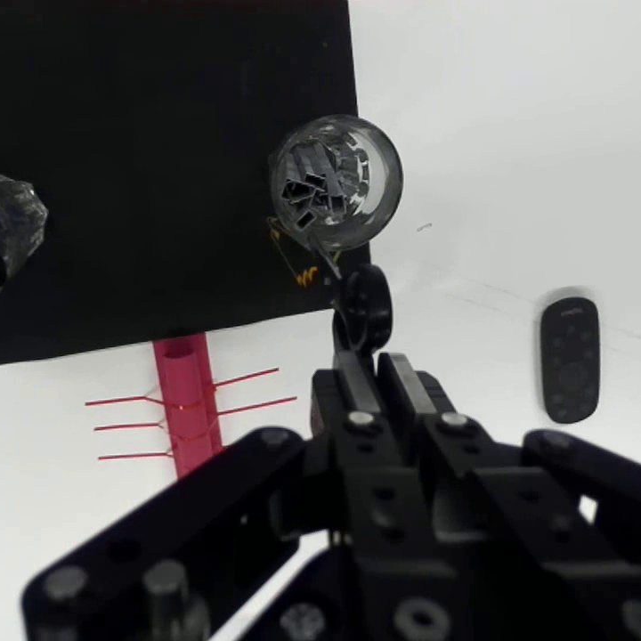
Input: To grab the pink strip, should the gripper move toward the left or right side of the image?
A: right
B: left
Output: B
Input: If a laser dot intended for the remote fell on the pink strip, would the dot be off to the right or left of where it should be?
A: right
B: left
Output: B
